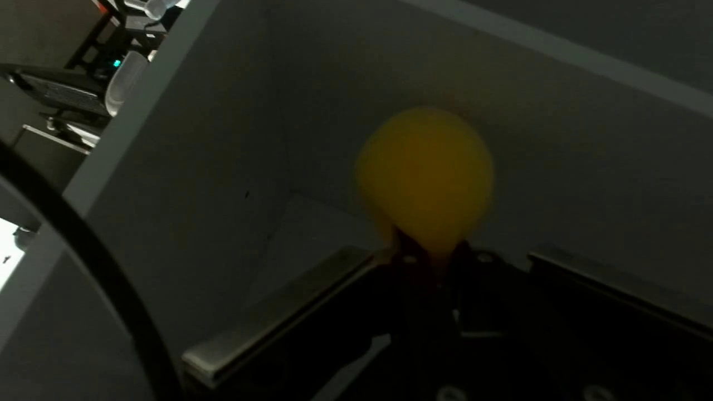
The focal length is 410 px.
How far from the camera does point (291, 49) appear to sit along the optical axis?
18.5cm

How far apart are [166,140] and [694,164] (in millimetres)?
186

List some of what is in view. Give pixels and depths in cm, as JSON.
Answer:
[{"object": "orange plushie", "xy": [426, 172], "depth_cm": 14.2}]

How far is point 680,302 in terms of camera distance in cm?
10.6

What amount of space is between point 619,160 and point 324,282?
0.421 feet

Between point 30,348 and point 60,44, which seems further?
point 60,44

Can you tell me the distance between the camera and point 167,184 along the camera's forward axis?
0.482ft

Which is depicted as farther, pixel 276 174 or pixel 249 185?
pixel 276 174

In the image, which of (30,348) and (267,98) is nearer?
(30,348)

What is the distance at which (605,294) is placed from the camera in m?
0.108

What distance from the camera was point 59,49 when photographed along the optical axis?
2192mm

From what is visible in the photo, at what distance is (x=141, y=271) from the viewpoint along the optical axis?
155 millimetres

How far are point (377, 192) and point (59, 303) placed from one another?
102mm

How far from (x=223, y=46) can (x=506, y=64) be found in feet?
0.332

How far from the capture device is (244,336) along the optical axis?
9.2cm

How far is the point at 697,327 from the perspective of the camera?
0.096 meters

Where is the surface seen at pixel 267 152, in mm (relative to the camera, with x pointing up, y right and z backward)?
(29, -54, -250)

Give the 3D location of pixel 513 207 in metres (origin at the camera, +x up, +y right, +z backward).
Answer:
(-0.004, 0.088, -0.228)
